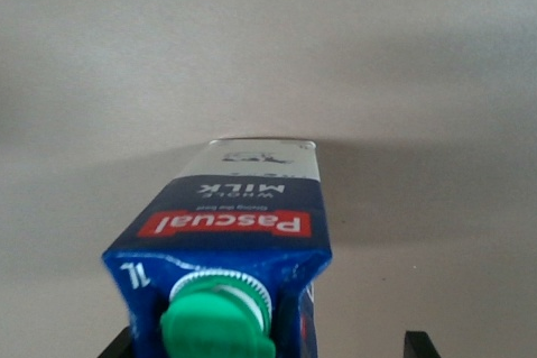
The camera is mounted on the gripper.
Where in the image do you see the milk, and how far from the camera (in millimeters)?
(237, 253), 136 mm

